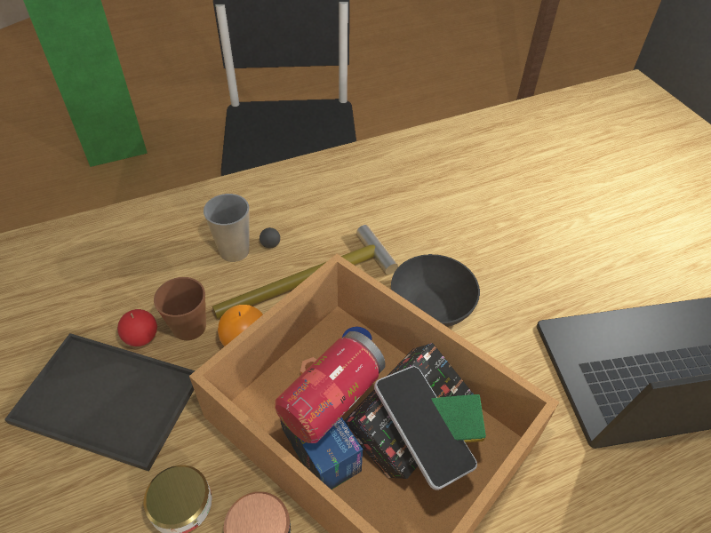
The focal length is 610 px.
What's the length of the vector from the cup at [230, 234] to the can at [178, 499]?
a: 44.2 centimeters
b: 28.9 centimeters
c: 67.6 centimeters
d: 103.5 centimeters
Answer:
a: 44.2 centimeters
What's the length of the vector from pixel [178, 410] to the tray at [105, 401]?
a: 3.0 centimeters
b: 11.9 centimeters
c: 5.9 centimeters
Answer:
b: 11.9 centimeters
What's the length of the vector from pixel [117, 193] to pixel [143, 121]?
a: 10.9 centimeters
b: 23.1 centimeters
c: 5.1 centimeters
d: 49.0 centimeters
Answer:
d: 49.0 centimeters
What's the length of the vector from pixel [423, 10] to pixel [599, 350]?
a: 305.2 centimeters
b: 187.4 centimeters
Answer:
a: 305.2 centimeters
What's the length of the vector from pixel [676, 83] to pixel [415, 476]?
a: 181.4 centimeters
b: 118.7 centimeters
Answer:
b: 118.7 centimeters
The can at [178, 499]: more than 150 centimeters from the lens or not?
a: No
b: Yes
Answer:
a: No
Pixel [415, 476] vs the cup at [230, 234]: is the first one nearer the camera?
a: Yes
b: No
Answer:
a: Yes
